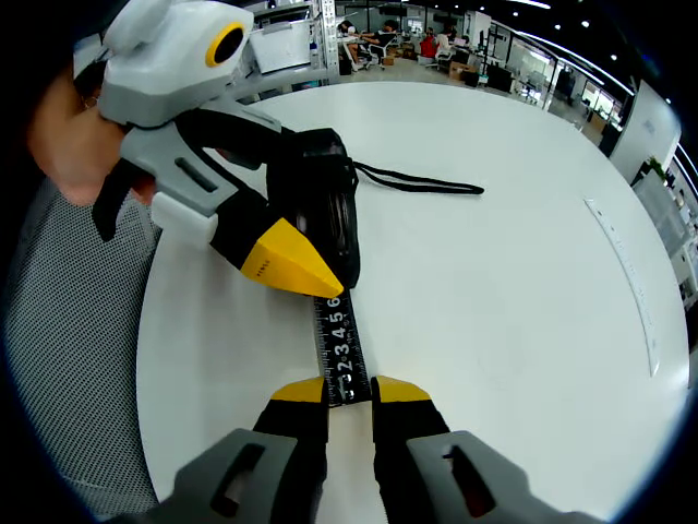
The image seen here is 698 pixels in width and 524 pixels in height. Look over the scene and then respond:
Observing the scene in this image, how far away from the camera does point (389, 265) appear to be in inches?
6.34

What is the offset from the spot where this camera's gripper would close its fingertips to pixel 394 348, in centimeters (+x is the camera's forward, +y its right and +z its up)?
(0.7, 2.1, 1.4)

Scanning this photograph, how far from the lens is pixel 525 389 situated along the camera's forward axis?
0.109 m

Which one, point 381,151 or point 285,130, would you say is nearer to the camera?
point 285,130

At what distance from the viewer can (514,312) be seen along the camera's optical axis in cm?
13.7

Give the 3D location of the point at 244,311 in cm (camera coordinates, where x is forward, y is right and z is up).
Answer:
(14.9, -7.6, -3.0)

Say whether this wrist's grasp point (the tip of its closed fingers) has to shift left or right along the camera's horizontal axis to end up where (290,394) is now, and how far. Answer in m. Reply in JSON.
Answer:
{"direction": "left", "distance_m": 0.030}

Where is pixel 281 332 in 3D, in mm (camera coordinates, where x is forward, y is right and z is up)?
(141, -46, -41)

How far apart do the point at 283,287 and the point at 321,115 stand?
1.040 ft

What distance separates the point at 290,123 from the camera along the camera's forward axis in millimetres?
292

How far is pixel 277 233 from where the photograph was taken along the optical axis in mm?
95

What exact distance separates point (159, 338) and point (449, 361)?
8.78 inches

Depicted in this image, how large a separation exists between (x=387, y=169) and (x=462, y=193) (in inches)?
3.08

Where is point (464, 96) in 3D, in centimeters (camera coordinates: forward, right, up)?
(36.9, 25.3, 39.3)

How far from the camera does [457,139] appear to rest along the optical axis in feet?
0.825

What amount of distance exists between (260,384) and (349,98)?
1.443ft

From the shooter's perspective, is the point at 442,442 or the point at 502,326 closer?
the point at 442,442

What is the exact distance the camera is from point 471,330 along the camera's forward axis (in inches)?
5.28

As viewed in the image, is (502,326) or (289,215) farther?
(502,326)

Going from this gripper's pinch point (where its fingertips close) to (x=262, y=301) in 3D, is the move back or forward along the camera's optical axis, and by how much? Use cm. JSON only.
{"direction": "forward", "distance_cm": 2.7}

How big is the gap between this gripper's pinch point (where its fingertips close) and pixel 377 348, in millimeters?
20

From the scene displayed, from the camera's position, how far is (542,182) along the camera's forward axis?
0.695 feet

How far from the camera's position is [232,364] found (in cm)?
13.0

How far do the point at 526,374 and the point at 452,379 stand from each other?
6.0cm

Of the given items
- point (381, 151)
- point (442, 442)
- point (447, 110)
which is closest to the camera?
point (442, 442)

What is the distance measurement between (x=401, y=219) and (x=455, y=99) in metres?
0.392

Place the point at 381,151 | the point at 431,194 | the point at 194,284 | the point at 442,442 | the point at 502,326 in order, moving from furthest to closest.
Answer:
the point at 381,151 → the point at 431,194 → the point at 194,284 → the point at 502,326 → the point at 442,442
